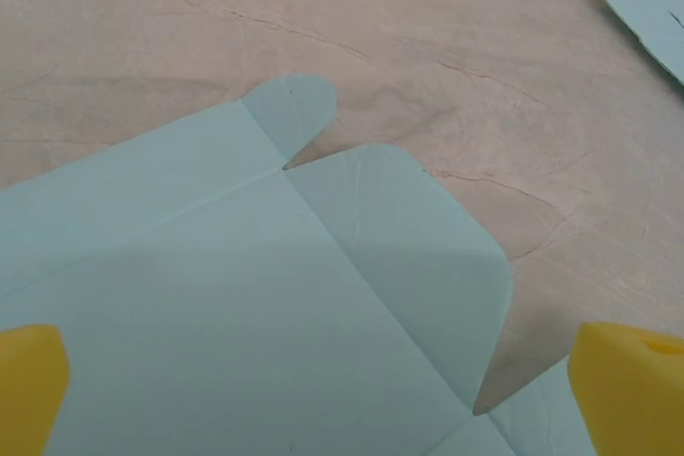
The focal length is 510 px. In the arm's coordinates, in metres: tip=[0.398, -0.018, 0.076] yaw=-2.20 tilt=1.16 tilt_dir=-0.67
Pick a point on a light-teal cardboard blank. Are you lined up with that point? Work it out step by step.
Light-teal cardboard blank: pixel (233, 325)
Spot straight below the gripper: (299, 425)
Offset right in the image: about -0.020 m
Offset up in the image: about 0.027 m
Image right, in the arm's axes = (cos(yaw), sin(yaw)) = (cos(-2.20), sin(-2.20)) = (-0.589, -0.808)
Image up, in the arm's axes = (-sin(yaw), cos(yaw)) = (0.808, -0.589)
Move = offset right * image right + offset up * image up = -0.020 * (-0.589, -0.808) + 0.027 * (0.808, -0.589) = (0.034, 0.000) m
Target = tip + move = (0.398, -0.018) + (0.034, 0.000) = (0.432, -0.018) m
Length of the move = sqrt(0.034^2 + 0.000^2) = 0.034 m
Lined up (within 0.02 m)? 0.034 >= 0.02, so no
